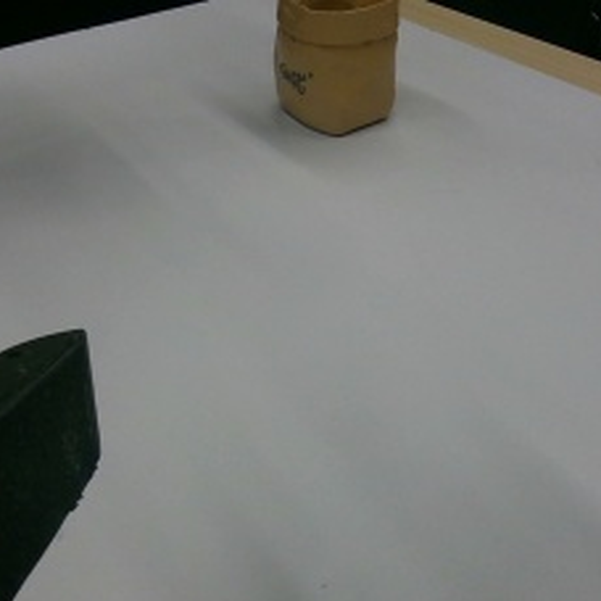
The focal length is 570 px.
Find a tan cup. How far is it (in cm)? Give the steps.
Pixel: (338, 64)
Endpoints: (275, 68), (394, 68)
Size in pixels = 394 - 275 = 119 px
Actual size ≈ 7.4 cm
Depth = focal length × actual size / size in pixels = 570 × 7.4 / 119 = 35.4 cm
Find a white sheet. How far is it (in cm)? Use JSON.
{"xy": [399, 328], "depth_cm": 24.7}
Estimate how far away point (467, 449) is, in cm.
20.4
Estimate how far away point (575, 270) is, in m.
0.269
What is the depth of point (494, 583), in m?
0.171
